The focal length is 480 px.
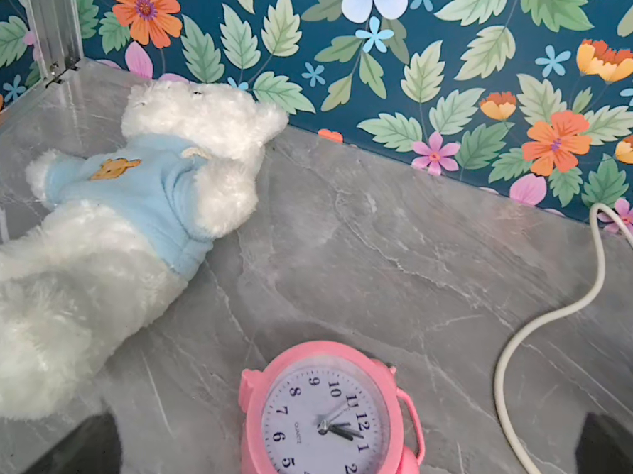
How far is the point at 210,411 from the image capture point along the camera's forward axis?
35.7 centimetres

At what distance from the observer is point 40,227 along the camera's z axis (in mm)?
345

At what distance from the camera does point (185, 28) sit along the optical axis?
54.0cm

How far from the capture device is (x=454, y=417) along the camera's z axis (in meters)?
0.382

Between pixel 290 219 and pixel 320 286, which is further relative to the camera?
pixel 290 219

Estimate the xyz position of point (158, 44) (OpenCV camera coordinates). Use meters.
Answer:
(-0.188, -0.217, 0.563)

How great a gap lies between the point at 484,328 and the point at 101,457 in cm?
39.4

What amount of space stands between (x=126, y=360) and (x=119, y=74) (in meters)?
0.343

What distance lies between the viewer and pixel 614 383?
16.81 inches

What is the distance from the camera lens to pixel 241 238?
45.2cm

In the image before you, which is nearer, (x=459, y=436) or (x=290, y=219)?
(x=459, y=436)

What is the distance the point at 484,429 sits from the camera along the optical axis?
38.1cm

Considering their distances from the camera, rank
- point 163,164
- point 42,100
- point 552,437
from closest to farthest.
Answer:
point 163,164, point 552,437, point 42,100

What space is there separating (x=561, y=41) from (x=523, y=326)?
0.267 metres

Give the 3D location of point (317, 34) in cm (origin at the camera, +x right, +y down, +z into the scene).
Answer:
(0.1, -20.9, 50.3)

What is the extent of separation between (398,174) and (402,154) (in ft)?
0.137

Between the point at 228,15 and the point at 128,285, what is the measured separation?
32.8cm

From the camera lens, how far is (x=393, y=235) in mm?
487

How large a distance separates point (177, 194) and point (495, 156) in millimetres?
377

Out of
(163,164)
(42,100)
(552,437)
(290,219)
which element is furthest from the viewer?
(42,100)

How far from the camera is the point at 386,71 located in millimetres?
512

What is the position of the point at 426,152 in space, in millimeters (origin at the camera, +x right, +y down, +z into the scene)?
(136, -97, 569)

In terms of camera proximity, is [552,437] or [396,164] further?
[396,164]
